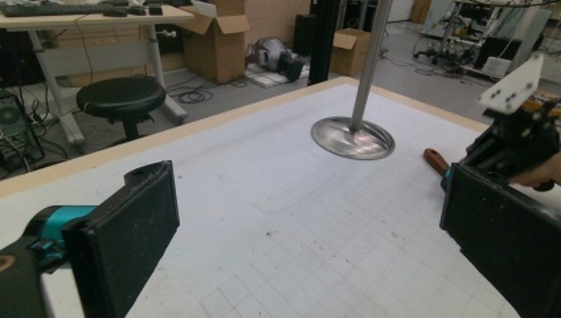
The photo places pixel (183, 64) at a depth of 2.6 metres.
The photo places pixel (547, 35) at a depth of 3.2 metres.
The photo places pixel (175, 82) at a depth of 2.4 metres.
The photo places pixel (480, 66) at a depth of 3.1 metres.
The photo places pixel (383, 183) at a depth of 0.4 metres.
